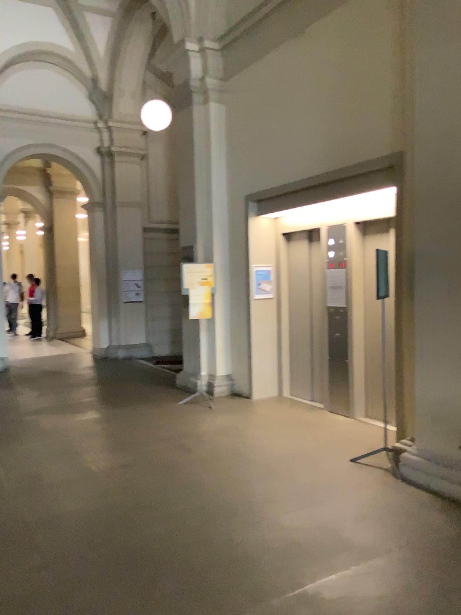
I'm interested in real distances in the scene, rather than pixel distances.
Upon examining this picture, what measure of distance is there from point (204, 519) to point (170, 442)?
157 centimetres

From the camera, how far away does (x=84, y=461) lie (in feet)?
14.6

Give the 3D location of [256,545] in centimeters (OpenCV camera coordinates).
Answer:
(16, 145, 303)

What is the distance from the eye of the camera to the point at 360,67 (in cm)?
488

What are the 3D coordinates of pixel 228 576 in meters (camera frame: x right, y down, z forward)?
(-0.01, 1.48, 2.72)

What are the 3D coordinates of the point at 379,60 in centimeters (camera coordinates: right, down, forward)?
(138, -221, 468)

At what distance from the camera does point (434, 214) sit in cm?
369

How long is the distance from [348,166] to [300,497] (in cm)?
305

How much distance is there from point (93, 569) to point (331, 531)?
143 centimetres

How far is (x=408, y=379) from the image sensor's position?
409 cm

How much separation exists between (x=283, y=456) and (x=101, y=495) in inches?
62.9

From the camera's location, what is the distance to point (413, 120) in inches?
154

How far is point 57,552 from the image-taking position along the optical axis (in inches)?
118

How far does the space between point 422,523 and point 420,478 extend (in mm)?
549

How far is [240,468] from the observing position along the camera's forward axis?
4223mm

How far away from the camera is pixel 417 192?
3871 mm

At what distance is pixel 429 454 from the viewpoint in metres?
3.79
